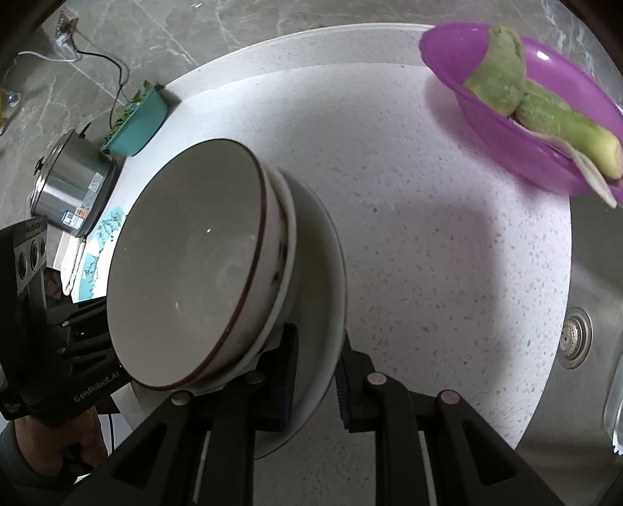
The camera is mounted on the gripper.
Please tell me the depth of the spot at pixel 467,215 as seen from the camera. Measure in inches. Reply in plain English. Estimated at 5.7 inches.
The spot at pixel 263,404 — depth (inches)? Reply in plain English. Looks like 2.6 inches.
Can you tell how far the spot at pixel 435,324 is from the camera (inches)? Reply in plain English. Depth: 5.2 inches.
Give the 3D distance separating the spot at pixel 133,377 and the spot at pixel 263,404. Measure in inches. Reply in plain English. Roughly 2.6 inches.
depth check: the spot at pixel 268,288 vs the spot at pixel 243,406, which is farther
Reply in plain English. I'd go with the spot at pixel 268,288.
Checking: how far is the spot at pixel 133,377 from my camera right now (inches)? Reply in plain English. Estimated at 3.0 inches.
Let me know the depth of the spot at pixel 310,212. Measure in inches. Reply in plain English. It's about 4.3 inches away.
